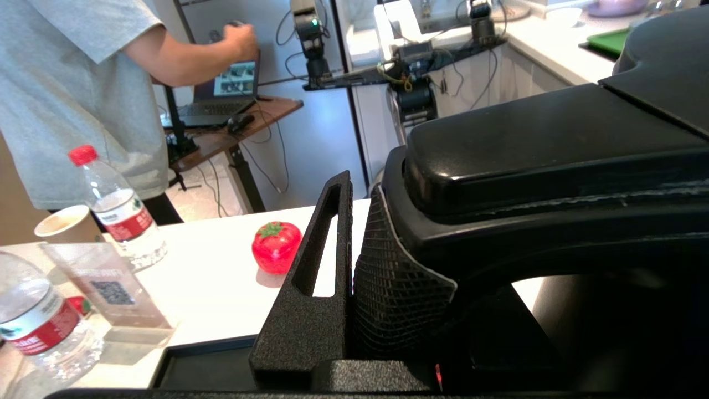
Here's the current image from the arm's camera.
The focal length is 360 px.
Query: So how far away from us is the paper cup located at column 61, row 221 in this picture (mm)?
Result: It's 588 millimetres away.
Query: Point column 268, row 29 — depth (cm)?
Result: 148.0 centimetres from the camera.
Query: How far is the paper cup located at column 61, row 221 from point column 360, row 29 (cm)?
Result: I get 145.9 centimetres.
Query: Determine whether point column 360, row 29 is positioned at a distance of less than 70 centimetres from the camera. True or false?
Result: false
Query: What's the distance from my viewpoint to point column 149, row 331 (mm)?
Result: Roughly 481 millimetres.
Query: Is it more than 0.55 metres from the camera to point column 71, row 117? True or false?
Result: true
